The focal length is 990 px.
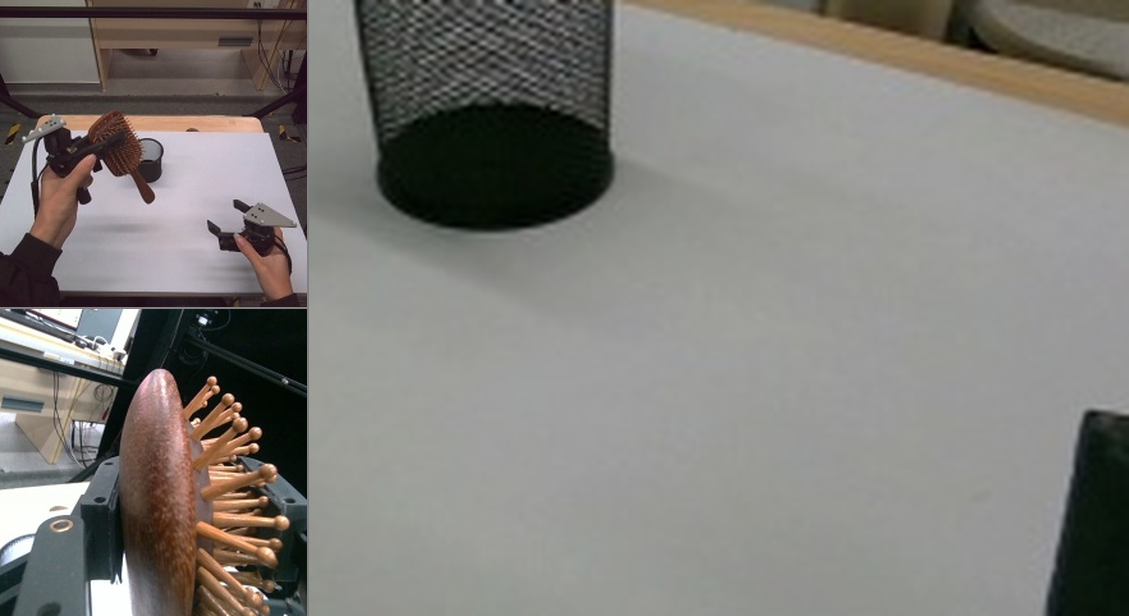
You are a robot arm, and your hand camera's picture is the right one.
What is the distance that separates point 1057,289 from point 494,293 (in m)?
0.165

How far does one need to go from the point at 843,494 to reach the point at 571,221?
137 millimetres

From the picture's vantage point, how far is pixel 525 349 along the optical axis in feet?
0.876

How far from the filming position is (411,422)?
23.8cm

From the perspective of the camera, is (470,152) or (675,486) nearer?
(675,486)

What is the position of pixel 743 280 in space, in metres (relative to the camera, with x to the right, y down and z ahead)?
(0.006, -0.008, 0.303)

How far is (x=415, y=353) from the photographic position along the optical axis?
260mm

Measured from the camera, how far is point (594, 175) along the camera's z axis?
33.0 cm

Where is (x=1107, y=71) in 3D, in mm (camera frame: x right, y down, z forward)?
(652, -401, 1889)

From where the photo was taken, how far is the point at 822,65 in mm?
441

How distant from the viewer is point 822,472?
239 mm

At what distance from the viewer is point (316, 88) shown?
0.395 metres

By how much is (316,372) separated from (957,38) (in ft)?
6.638

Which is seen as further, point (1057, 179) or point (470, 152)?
point (1057, 179)

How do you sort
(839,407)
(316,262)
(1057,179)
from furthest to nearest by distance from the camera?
(1057,179), (316,262), (839,407)

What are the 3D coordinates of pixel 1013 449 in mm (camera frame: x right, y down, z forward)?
(69, 35, 253)

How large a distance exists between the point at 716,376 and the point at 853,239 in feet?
0.277

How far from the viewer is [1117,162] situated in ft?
1.264

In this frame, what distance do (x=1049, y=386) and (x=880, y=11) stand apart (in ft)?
5.070

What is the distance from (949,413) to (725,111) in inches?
7.11

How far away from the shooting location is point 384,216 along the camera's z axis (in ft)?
1.040

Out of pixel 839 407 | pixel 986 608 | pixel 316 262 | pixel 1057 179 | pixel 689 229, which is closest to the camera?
pixel 986 608

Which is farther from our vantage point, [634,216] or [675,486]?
[634,216]
